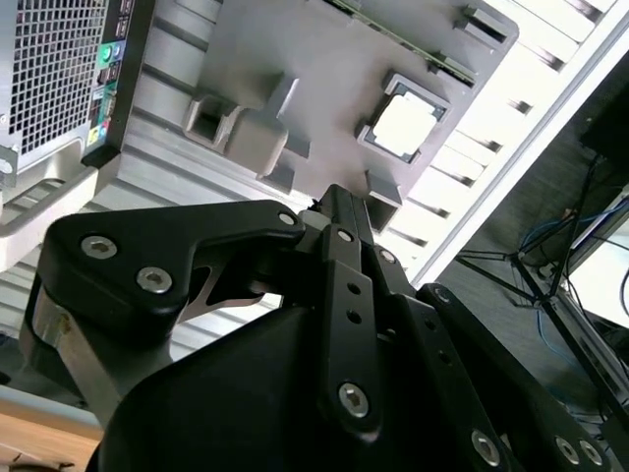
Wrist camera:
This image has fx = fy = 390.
the cpu seen at (408, 125) distance from lens: 0.328 metres
the surface at (255, 403) or the surface at (271, 19) in front: The surface at (255, 403)
camera distance difference the surface at (504, 65) vs the surface at (450, 344): 0.231 metres
the cpu seen at (408, 125) distance from the surface at (271, 19): 0.139 metres
farther from camera (the surface at (22, 314) vs the surface at (263, 279)): The surface at (22, 314)
the surface at (28, 263) depth from viewpoint: 0.452 metres
Euclidean distance the surface at (504, 65) to the surface at (263, 279): 0.312 metres
